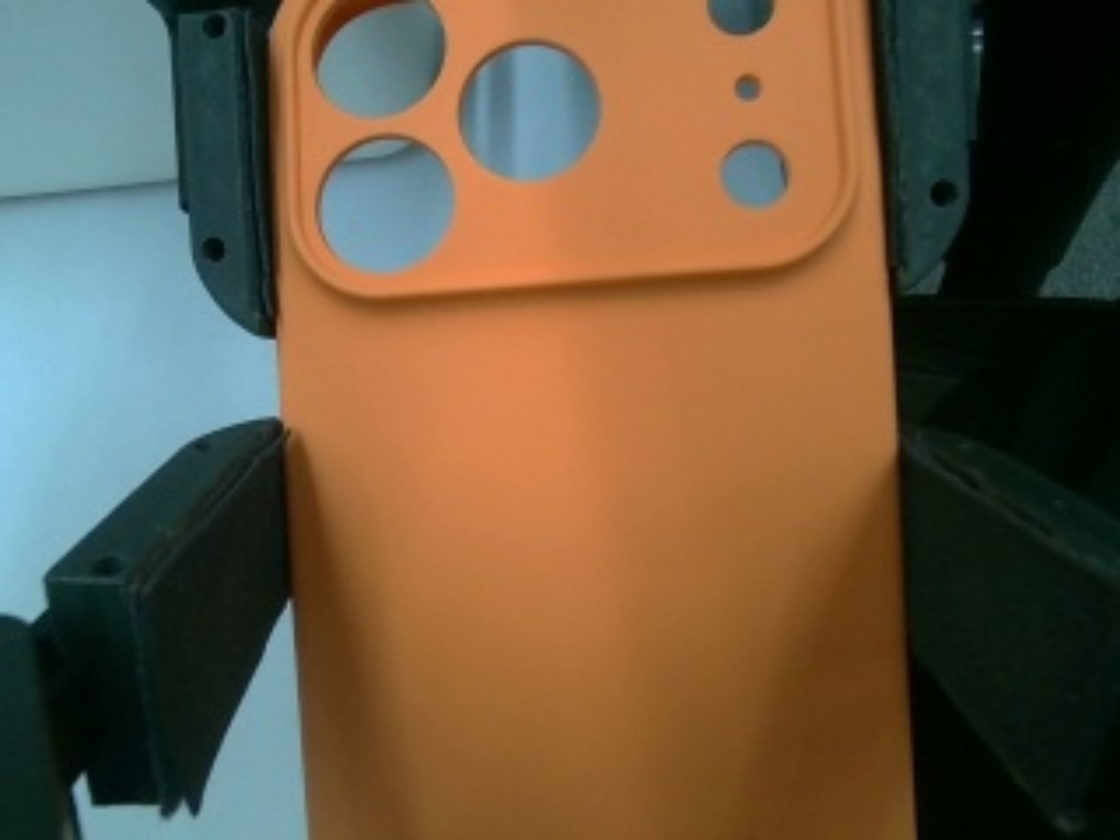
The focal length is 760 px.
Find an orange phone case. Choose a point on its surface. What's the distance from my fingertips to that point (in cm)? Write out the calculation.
Where the fingertips would meet: pixel (562, 470), depth ~ 11.4 cm
Orange phone case: pixel (586, 400), depth ~ 9.2 cm
Ahead = object depth - fingertip depth = 9.2 - 11.4 = -2.2 cm
Right of the fingertips ~ 0.1 cm
Down from the fingertips ~ -1.0 cm
Total distance = sqrt(ahead**2 + right**2 + down**2) = sqrt((-2.2)**2 + 0.1**2 + (-1.0)**2) = 2.4 cm
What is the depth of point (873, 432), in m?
0.089
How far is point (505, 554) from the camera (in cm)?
9.3
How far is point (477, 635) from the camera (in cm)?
9.3
